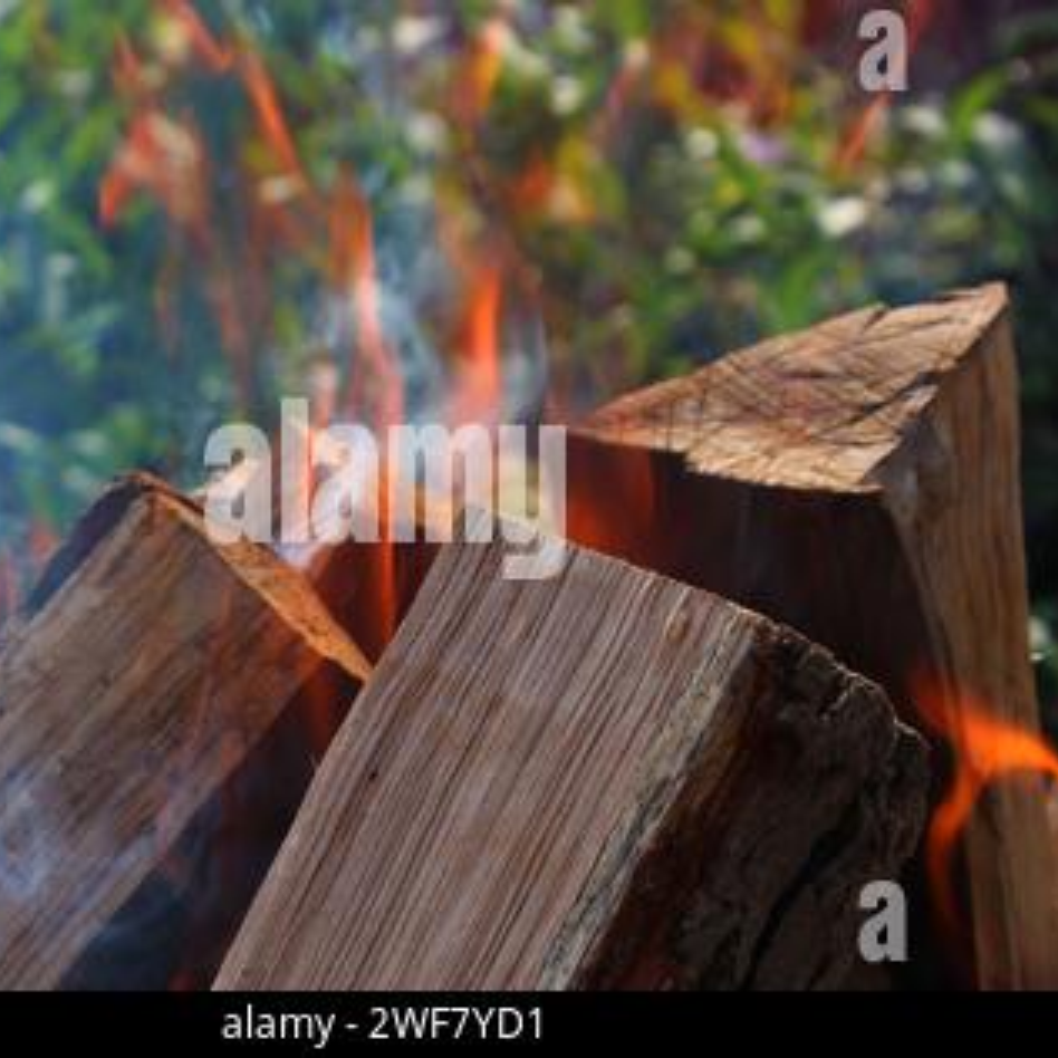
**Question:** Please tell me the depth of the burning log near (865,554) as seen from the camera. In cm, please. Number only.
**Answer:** 75.5

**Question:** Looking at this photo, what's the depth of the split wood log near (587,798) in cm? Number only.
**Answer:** 68.2

